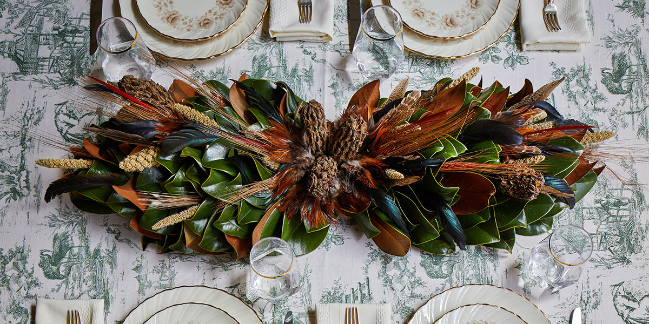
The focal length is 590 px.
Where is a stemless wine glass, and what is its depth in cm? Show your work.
Location: (379, 42)
Endpoints: (375, 78), (384, 5)
Apparent span = √((384 - 375)² + (78 - 5)²) = 74 px
Real span ≈ 13.2 cm
Distance from the camera = focal length × real span / apparent span = 590 × 13.2 / 74 = 105.2 cm
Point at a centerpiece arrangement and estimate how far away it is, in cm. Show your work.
Location: (328, 167)
Endpoints: (40, 163), (601, 167)
Apparent span = √((601 - 40)² + (167 - 163)²) = 561 px
Real span ≈ 88.1 cm
Distance from the camera = focal length × real span / apparent span = 590 × 88.1 / 561 = 92.7 cm
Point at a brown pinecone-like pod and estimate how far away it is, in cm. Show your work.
Location: (146, 91)
Endpoints: (119, 80), (174, 102)
Apparent span = √((174 - 119)² + (102 - 80)²) = 59 px
Real span ≈ 9.0 cm
Distance from the camera = focal length × real span / apparent span = 590 × 9.0 / 59 = 90.0 cm
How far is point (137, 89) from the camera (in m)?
0.89
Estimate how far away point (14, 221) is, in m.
1.01
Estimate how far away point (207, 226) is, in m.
0.92
